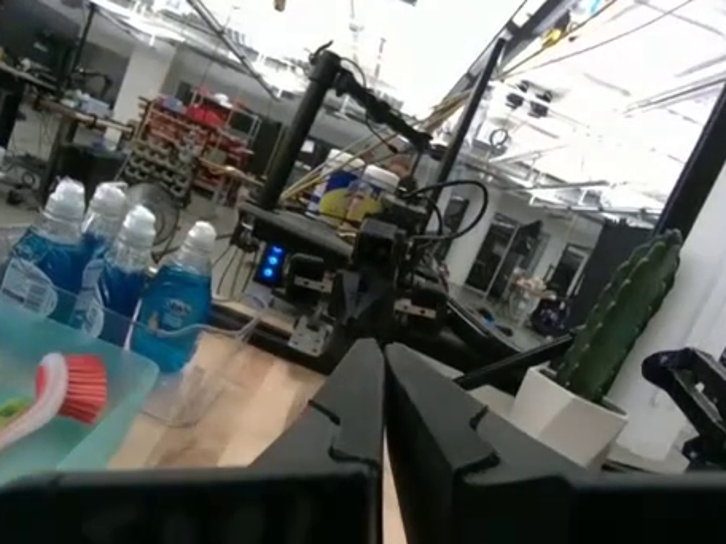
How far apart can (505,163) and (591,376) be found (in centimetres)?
389.4

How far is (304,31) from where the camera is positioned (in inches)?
160.63

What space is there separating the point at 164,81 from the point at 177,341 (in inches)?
166.78

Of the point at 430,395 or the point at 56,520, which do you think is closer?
the point at 56,520

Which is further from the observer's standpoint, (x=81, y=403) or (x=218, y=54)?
(x=218, y=54)

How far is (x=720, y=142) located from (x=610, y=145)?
372.6cm

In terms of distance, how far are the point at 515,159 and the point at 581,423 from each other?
3917 millimetres

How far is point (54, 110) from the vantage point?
296.9 cm

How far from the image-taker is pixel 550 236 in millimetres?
4055

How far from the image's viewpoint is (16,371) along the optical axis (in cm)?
36.7

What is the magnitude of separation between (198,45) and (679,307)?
12.589ft

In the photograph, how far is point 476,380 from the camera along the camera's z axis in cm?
70.8

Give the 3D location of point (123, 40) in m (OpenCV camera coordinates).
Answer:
(-1.895, -1.830, 3.964)

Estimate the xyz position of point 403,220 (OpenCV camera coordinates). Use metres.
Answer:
(0.049, -0.063, 0.637)

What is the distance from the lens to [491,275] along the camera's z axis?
13.445ft

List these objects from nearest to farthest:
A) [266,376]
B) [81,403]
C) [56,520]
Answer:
[56,520]
[81,403]
[266,376]

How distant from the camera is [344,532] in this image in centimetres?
3.7

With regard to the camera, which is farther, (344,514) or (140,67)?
(140,67)

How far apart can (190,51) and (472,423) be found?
454.4 centimetres

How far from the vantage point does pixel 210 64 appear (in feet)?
13.228

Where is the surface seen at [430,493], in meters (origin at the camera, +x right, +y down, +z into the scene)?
(0.009, 0.031, 0.072)

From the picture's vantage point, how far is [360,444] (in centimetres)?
6.4

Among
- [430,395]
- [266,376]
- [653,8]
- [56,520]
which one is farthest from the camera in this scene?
[653,8]
